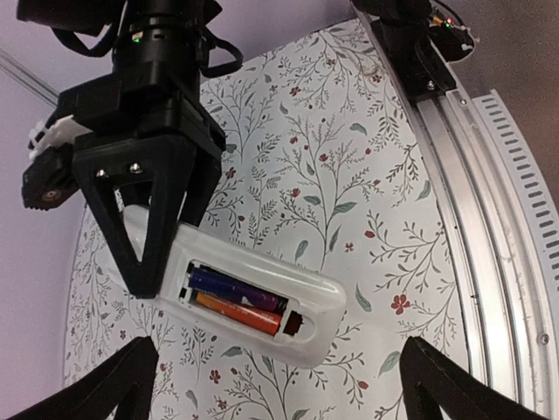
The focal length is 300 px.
[request] I'm trying to tell which is farther from the camera, the surface at column 65, row 329 or the surface at column 300, row 371.
[reply] The surface at column 65, row 329.
[request] Give the depth of the surface at column 221, row 395 relative to the camera.
[reply] Roughly 11.7 inches.
[request] Distance from camera: which is greater, the surface at column 321, row 13 or the surface at column 359, row 327?
[reply] The surface at column 321, row 13.
[request] Could you estimate how far the surface at column 207, row 363 is from the camera?
[reply] Roughly 12.7 inches.
[request] What is the depth value of the surface at column 234, row 395?
[reply] Roughly 11.5 inches.
